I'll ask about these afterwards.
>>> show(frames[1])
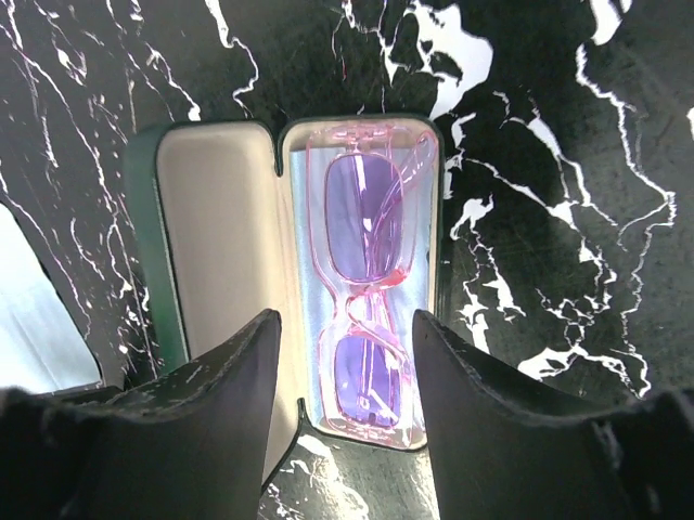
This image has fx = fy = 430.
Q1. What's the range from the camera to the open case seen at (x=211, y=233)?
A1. 158 mm

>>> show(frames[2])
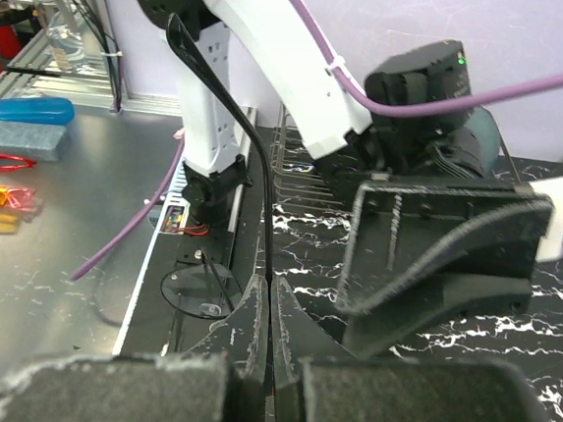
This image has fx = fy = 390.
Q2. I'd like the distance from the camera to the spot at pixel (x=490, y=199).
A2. 198 mm

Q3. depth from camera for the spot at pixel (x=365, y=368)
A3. 34 mm

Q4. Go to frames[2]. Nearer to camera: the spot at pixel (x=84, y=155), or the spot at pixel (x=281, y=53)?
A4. the spot at pixel (x=281, y=53)

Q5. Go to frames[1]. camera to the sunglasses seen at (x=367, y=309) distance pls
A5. 203 mm

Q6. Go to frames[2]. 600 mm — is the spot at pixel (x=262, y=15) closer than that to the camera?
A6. yes

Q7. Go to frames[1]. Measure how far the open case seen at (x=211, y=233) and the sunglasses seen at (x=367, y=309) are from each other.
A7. 82 mm

